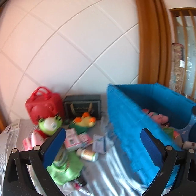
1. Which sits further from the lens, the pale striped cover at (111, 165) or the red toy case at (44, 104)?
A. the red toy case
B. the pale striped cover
A. the red toy case
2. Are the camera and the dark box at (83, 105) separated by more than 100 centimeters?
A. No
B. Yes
A. No
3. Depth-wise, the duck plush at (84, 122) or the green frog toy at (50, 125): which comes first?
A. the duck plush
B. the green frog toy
B. the green frog toy
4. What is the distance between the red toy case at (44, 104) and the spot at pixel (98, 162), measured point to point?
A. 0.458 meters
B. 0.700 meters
A. 0.458 meters
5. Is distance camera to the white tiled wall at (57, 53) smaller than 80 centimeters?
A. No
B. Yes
B. Yes
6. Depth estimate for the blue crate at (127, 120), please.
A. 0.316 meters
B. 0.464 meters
A. 0.316 meters
